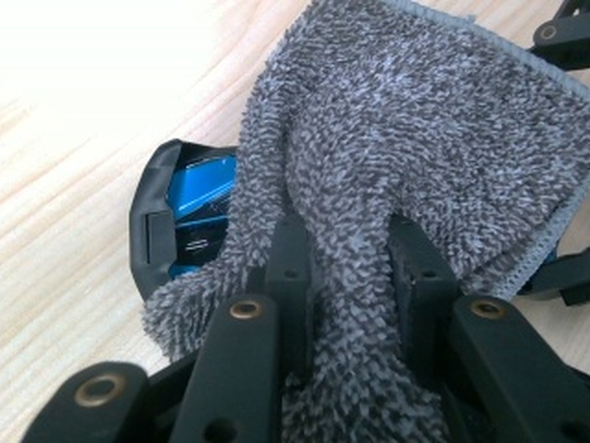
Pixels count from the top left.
Is the grey cloth near column 430, row 139 more remote from the camera than point column 109, row 32? Return JSON.
=> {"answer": false}
How far does the grey cloth near column 430, row 139 sit from point column 358, row 23? Measure in cm. Return JSON.
=> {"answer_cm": 4.5}
Which one is more in the foreground, point column 358, row 23 or point column 325, row 399? Return JSON.
=> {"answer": "point column 325, row 399"}
So how far away from us is point column 483, row 45 in this picture? Measure in cm. Return JSON.
=> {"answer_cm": 10.9}
What's the range from the camera to point column 39, row 200? Measure in cm. Return JSON.
=> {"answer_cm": 17.3}
Find the distance between point column 94, row 357 and the camera. Measure in cm. Return JSON.
=> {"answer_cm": 14.5}
Checking: how far is point column 325, row 399 from point column 489, row 283? Measure in cm. Return JSON.
=> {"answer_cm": 4.6}
Can you tell how far point column 489, row 283 is from the camera? Measure in cm. Return JSON.
=> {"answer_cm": 9.0}
